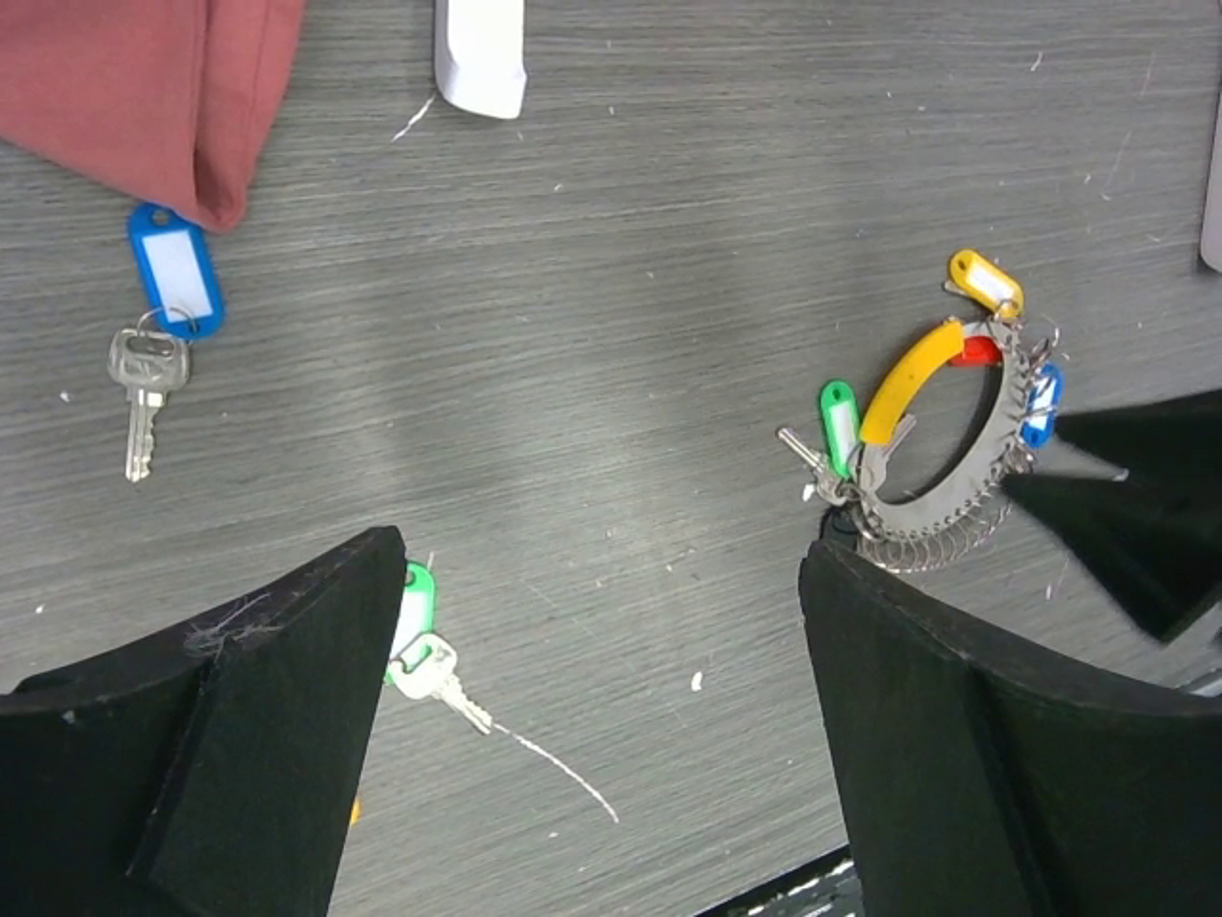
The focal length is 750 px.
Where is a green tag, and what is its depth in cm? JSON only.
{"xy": [837, 405], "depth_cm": 36.4}
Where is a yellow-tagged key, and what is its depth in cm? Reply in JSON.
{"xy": [974, 272], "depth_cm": 38.9}
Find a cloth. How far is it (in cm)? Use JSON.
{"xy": [149, 96], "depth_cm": 22.8}
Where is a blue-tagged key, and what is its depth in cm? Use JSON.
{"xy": [167, 243], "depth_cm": 25.3}
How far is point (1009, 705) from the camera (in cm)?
7.2
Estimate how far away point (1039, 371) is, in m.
0.41
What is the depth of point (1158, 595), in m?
0.27
